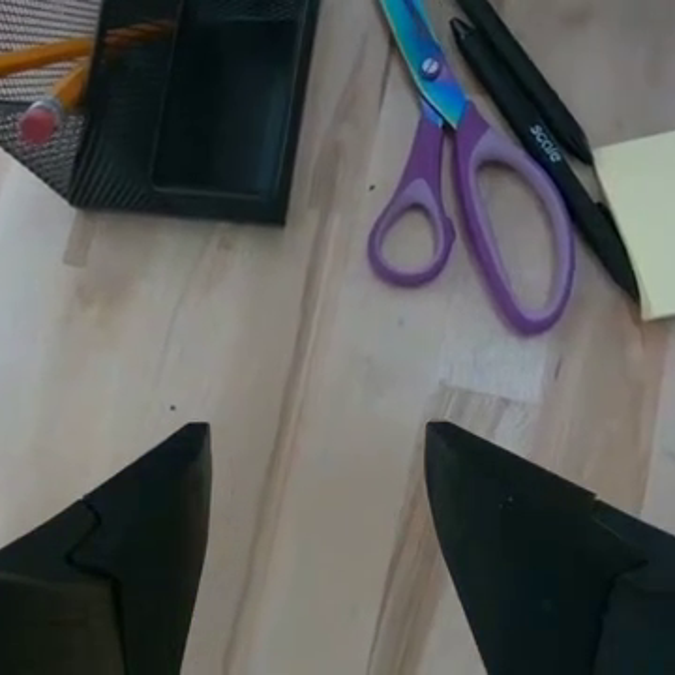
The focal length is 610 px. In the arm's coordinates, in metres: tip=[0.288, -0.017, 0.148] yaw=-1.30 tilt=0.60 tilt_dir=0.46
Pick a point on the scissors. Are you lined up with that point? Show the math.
Scissors: at (486, 149)
Going straight down, the gripper lands at: (336, 474)
Gap right in the image ≈ 0.068 m
Gap up in the image ≈ 0.135 m
Image right, in the arm's axes = (cos(yaw), sin(yaw)) = (cos(-1.30), sin(-1.30)) = (0.267, -0.964)
Image up, in the arm's axes = (-sin(yaw), cos(yaw)) = (0.964, 0.267)
Move = gap right × image right + gap up × image up = 0.068 × (0.267, -0.964) + 0.135 × (0.964, 0.267) = (0.148, -0.030) m
Target = tip + move = (0.288, -0.017) + (0.148, -0.030) = (0.436, -0.047) m
Length of the move = √(0.148² + (-0.030)²) = 0.151 m
Lined up (within 0.02 m)? 0.151 ≥ 0.02, so no
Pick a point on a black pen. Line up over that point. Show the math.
Black pen: at (589, 214)
Going straight down, the gripper lands at: (336, 474)
Gap right in the image ≈ 0.107 m
Gap up in the image ≈ 0.103 m
Image right, in the arm's axes = (cos(yaw), sin(yaw)) = (cos(-1.30), sin(-1.30)) = (0.267, -0.964)
Image up, in the arm's axes = (-sin(yaw), cos(yaw)) = (0.964, 0.267)
Move = gap right × image right + gap up × image up = 0.107 × (0.267, -0.964) + 0.103 × (0.964, 0.267) = (0.128, -0.076) m
Target = tip + move = (0.288, -0.017) + (0.128, -0.076) = (0.416, -0.093) m
Length of the move = √(0.128² + (-0.076)²) = 0.149 m
Lined up already (within 0.02 m)? 0.149 ≥ 0.02, so no
